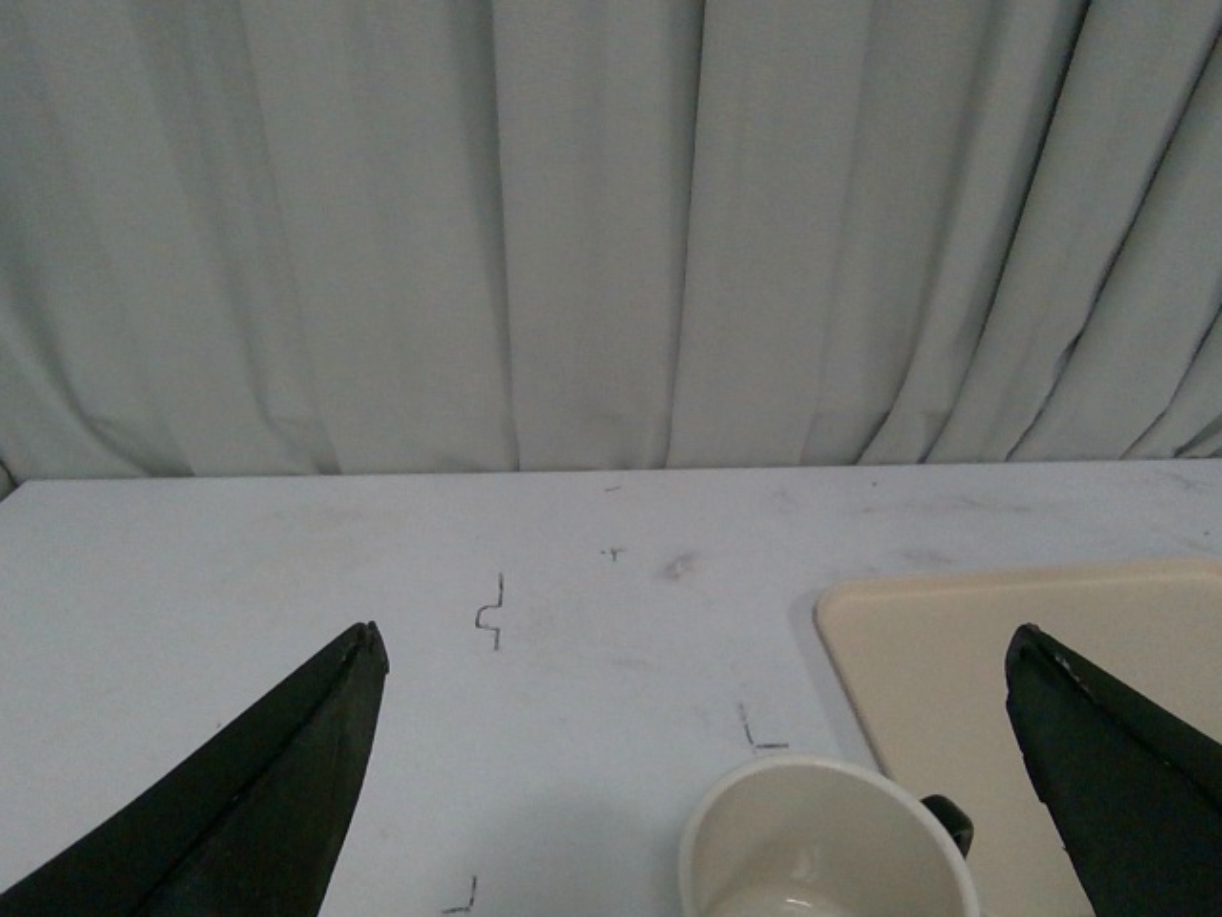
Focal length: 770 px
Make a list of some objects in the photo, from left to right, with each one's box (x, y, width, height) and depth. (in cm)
gray curtain: [0, 0, 1222, 480]; 49.1 cm
white mug: [680, 755, 301, 162]; 30.3 cm

